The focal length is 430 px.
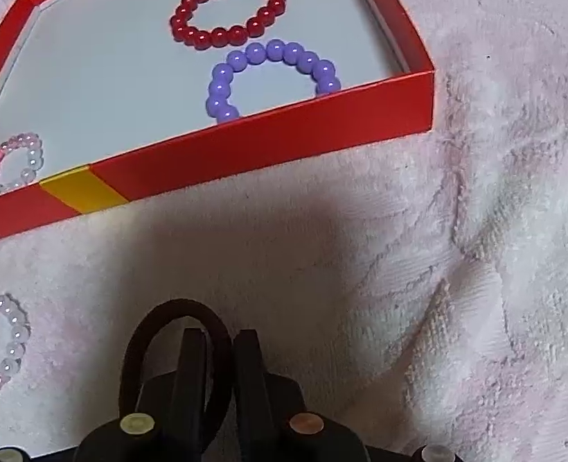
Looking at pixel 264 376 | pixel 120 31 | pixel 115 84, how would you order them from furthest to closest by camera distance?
pixel 120 31
pixel 115 84
pixel 264 376

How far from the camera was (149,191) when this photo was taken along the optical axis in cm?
16.2

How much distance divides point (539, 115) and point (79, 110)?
8.74 inches

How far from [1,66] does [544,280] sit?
1.185 feet

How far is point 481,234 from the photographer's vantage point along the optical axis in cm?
12.4

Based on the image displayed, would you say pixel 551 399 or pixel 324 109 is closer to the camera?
pixel 551 399

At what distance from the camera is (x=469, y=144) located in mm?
144

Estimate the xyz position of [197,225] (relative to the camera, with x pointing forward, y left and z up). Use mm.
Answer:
(155, 32, 2)

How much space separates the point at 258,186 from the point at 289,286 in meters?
0.041

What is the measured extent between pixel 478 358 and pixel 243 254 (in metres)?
0.084

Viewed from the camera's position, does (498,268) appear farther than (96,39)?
No

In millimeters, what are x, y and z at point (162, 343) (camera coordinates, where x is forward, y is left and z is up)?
(134, 40, -38)

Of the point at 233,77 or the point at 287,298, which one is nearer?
the point at 287,298

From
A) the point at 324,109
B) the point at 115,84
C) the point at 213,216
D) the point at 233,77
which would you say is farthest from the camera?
the point at 115,84

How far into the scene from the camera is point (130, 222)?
164 millimetres

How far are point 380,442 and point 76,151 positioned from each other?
0.183 meters

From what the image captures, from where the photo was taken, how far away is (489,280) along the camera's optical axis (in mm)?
115

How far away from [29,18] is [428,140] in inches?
13.78

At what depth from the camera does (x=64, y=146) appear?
19.4 centimetres

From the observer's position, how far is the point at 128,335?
0.142 m

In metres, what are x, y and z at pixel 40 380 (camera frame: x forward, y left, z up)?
(0.142, 0.095, -0.061)

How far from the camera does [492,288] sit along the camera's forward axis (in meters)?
0.114

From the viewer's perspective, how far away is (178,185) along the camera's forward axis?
16.1cm
